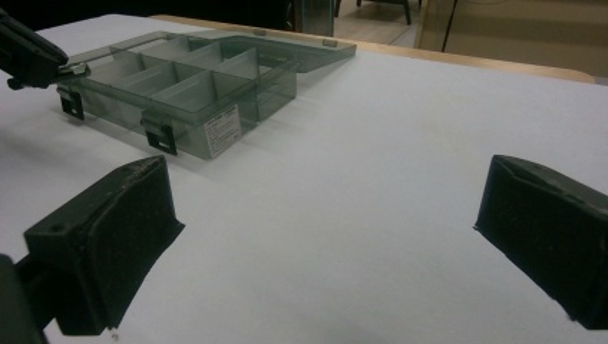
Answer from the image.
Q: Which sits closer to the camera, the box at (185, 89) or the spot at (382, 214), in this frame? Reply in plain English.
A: From the camera's viewpoint, the closer of the box at (185, 89) and the spot at (382, 214) is the spot at (382, 214).
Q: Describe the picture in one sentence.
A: An open, see-through plastic compartment box sits on a white tabletop, with two dark gripper fingers in the foreground and another dark gripper-like part at the upper left.
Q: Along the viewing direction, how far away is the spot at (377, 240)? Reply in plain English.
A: The spot at (377, 240) lies at roughly 173 millimeters from the camera.
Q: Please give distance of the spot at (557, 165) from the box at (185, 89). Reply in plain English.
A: Straight-line distance, the spot at (557, 165) to the box at (185, 89): 280 millimeters.
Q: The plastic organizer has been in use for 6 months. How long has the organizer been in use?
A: It has been in use for 6 months.
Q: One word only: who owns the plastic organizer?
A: Unknown
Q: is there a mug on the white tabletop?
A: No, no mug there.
